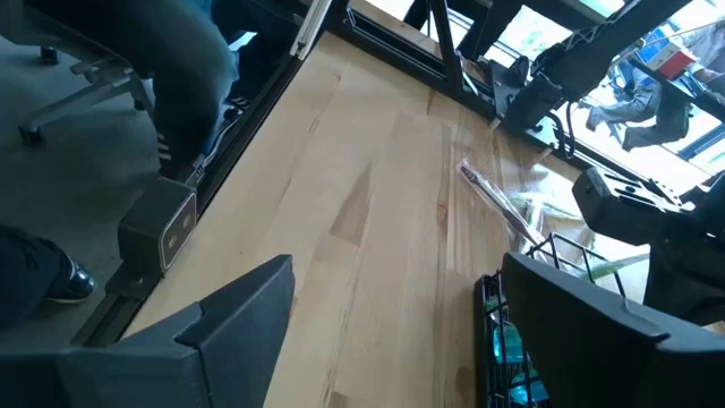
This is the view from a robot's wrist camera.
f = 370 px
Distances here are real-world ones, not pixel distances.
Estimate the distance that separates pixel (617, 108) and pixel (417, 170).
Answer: 295.8 cm.
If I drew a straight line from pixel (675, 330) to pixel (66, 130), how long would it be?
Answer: 150.4 cm.
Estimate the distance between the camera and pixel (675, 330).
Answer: 6.2 cm.
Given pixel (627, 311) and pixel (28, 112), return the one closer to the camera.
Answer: Pixel (627, 311).
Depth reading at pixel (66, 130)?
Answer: 114.3 cm.
